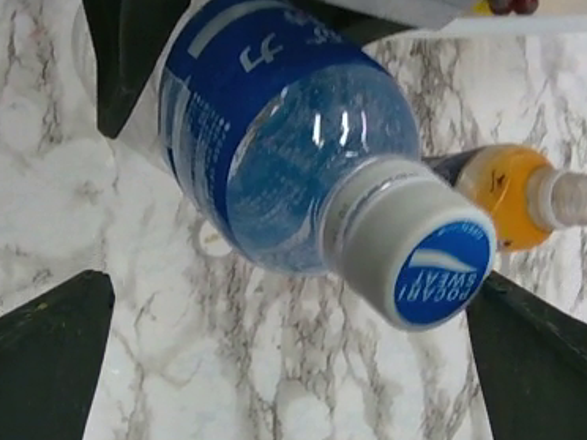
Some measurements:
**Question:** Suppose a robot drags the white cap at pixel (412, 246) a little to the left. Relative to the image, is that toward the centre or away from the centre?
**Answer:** Toward the centre

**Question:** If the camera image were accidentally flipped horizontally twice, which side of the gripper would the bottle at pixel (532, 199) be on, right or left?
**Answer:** Right

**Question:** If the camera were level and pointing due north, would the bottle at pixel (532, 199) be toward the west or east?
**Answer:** East

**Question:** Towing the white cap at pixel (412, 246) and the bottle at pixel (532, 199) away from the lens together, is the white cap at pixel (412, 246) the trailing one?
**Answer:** Yes

